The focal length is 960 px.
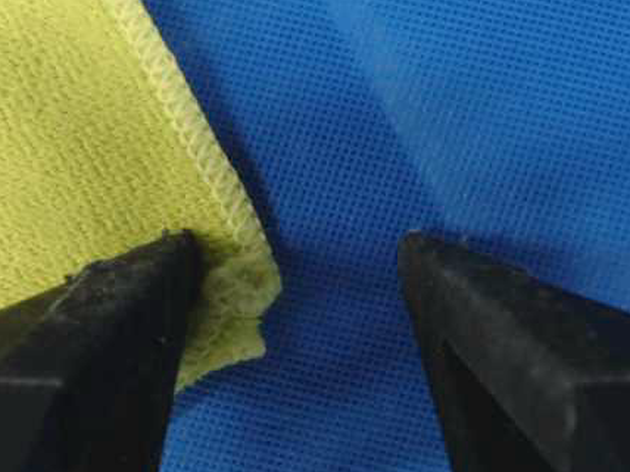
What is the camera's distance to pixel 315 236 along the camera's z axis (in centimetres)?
16.1

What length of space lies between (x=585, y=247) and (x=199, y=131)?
0.067 m

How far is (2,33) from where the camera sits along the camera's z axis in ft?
0.500

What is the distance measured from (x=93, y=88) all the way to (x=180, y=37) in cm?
1.8

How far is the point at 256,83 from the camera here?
0.161 m

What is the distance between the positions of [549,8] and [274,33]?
0.154 ft

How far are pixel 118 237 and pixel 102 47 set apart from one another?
3.4 cm

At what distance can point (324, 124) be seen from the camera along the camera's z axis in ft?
0.529

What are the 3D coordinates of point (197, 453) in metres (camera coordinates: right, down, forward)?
(-0.020, 0.036, 0.159)

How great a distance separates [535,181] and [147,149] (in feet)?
0.212

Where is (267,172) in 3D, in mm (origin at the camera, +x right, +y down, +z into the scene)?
(-8, -11, 161)

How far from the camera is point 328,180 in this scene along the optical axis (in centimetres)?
16.1

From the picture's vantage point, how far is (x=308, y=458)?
16.0 centimetres

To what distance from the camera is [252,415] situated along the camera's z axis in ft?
0.523

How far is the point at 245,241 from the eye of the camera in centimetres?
16.5

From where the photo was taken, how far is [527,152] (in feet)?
0.533

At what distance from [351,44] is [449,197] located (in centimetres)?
3.1

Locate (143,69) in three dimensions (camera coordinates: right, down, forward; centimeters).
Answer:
(-2.8, -2.7, 15.2)
